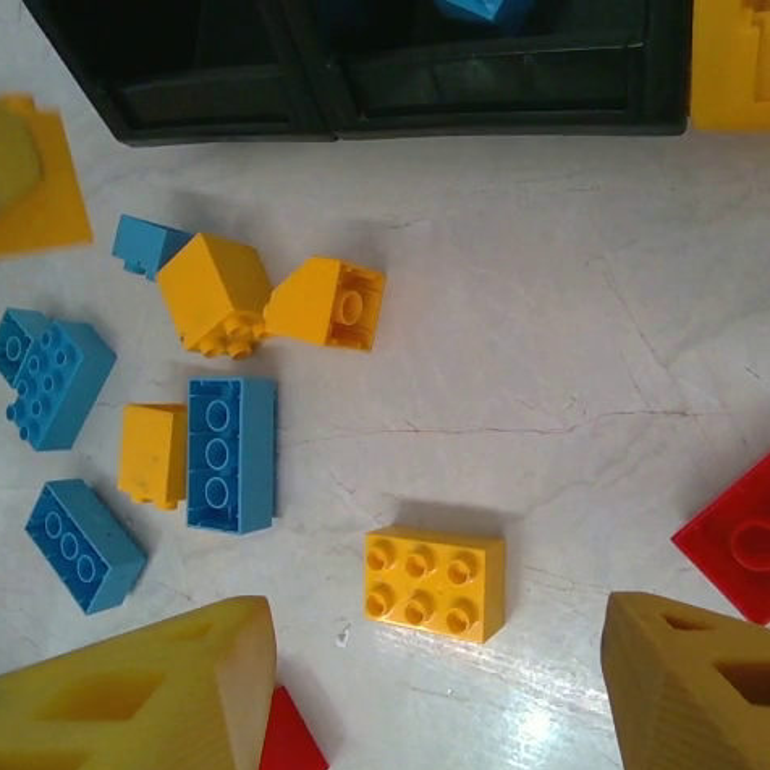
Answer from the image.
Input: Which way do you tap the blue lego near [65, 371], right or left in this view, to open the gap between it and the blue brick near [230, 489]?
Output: left
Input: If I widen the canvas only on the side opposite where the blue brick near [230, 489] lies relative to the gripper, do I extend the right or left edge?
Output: right
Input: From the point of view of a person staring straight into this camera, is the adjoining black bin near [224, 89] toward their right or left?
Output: right
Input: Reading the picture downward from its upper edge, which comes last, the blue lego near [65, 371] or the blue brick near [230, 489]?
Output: the blue brick
